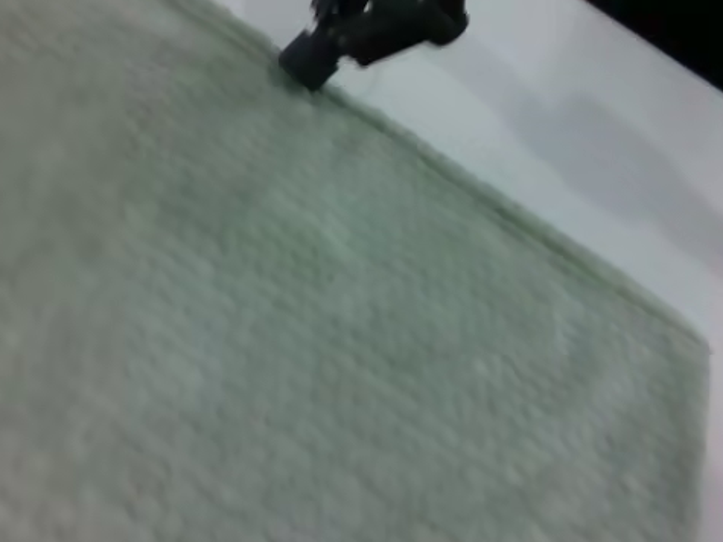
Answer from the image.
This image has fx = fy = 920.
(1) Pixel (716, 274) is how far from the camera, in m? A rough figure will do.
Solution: 0.50 m
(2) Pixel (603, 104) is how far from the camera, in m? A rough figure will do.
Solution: 0.58 m
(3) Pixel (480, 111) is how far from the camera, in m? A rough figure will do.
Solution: 0.50 m
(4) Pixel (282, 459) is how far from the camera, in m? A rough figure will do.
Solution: 0.28 m
